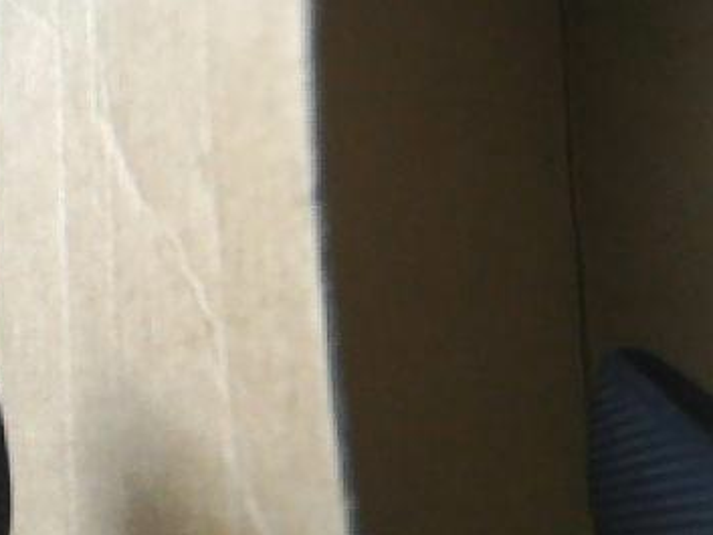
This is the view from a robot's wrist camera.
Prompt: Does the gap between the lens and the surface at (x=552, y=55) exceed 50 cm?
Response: no

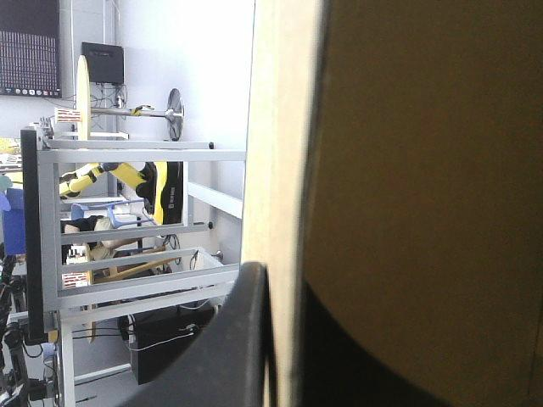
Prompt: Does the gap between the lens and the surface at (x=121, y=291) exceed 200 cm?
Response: no

